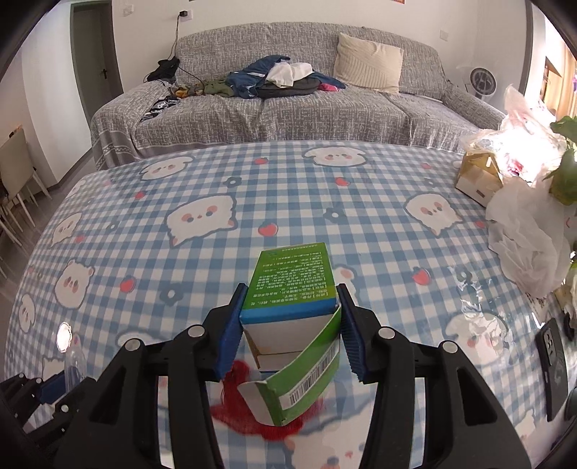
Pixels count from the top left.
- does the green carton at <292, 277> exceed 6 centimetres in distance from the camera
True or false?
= true
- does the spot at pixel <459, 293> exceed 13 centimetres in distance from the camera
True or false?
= true
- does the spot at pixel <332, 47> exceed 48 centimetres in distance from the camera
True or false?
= true
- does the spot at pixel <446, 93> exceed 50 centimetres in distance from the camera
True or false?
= true
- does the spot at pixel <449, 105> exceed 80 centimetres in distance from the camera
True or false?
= true
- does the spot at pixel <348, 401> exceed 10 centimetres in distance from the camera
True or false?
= true
